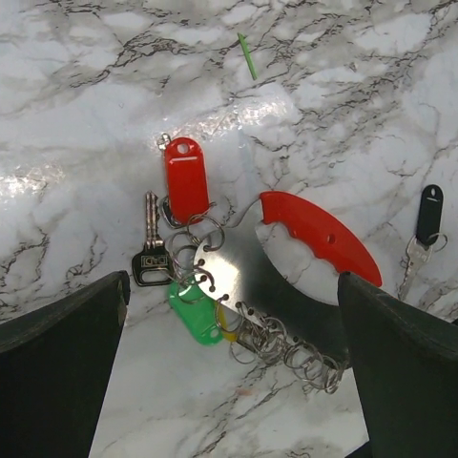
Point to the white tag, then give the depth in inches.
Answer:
I don't see the white tag anywhere in the frame.
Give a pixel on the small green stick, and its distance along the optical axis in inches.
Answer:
(x=247, y=55), 9 inches
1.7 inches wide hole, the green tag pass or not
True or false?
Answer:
true
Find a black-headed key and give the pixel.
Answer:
(x=151, y=250)
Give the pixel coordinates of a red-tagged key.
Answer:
(x=186, y=178)
